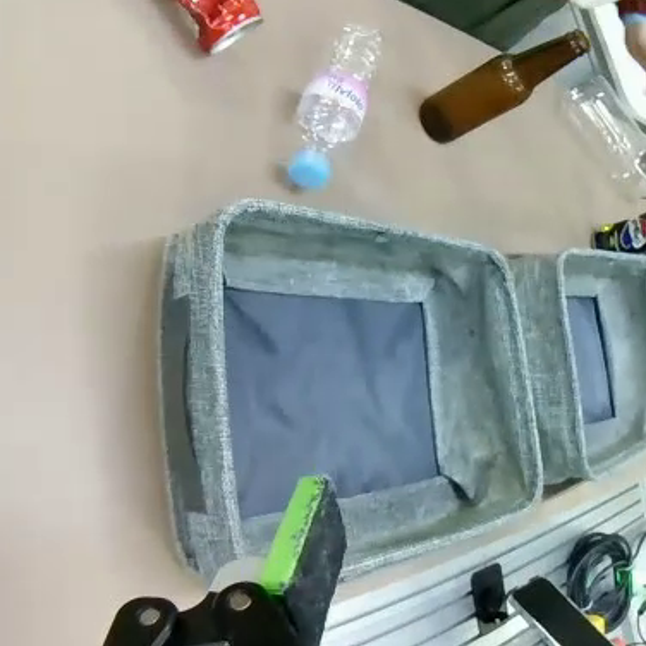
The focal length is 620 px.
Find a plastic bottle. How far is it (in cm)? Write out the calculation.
Position in the image: (332, 109)
Endpoints: (302, 97), (363, 117)
Apparent span = sqrt((363 - 302)^2 + (117 - 97)^2) = 64 px
Actual span: about 5.3 cm
Depth = focal length * actual span / apparent span = 620 * 5.3 / 64 = 51.3 cm
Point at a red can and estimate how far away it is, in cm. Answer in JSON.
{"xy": [220, 6], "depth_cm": 43.3}
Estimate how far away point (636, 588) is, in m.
0.921
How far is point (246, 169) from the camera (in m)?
0.470
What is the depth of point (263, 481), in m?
0.407
